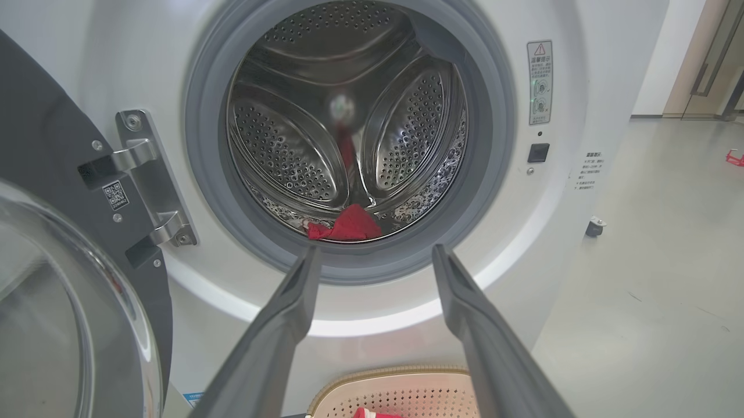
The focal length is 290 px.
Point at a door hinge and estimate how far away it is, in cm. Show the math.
Location: (140, 160)
Edges: (121, 111), (170, 242)
Size in the image = sqrt((170 - 121)^2 + (242 - 111)^2) = 140 px
Physical size: about 12.1 cm
Depth = focal length * physical size / size in the image = 290 * 12.1 / 140 = 25.1 cm
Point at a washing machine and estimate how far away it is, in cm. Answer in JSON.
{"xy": [215, 118], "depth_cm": 24.5}
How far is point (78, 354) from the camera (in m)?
0.172
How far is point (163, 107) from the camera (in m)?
0.235
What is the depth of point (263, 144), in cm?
52.9
